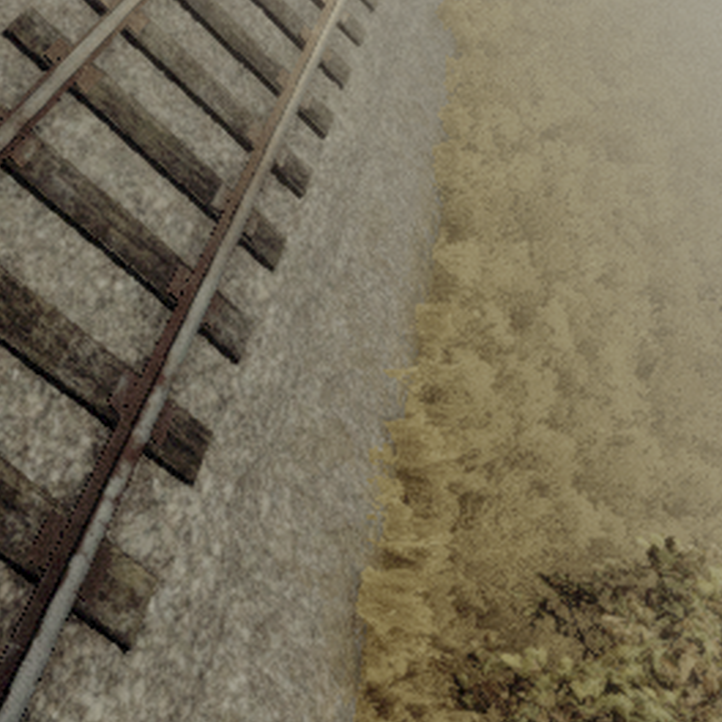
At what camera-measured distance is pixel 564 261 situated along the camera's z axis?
1087 centimetres

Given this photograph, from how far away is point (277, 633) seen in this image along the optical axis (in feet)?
16.9

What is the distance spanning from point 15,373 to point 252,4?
5.08 m

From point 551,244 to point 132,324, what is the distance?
694 cm

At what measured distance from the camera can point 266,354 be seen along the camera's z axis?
590 cm

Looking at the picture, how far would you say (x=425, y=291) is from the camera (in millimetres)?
8651

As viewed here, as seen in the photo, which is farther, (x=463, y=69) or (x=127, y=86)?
(x=463, y=69)

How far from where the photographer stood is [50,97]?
5029mm

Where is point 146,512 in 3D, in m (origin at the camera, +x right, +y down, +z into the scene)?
(-1.15, 0.79, 4.60)

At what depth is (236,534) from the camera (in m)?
5.14

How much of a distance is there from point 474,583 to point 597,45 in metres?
14.4

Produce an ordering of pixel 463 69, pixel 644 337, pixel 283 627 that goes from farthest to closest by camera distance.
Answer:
1. pixel 644 337
2. pixel 463 69
3. pixel 283 627

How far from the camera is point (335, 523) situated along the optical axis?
19.4ft

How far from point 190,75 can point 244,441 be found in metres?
3.02

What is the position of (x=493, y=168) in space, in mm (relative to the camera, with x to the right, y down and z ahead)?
(1662, -2583, 11829)

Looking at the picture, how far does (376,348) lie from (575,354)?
12.7 ft

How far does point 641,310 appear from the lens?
12.6 meters

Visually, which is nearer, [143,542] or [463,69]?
[143,542]

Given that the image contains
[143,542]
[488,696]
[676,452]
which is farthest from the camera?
[676,452]

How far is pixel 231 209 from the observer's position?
6154 millimetres

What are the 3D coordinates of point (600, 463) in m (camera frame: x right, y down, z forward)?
(2.30, 0.97, 9.63)

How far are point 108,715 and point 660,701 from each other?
11.4 ft

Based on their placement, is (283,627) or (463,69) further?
(463,69)
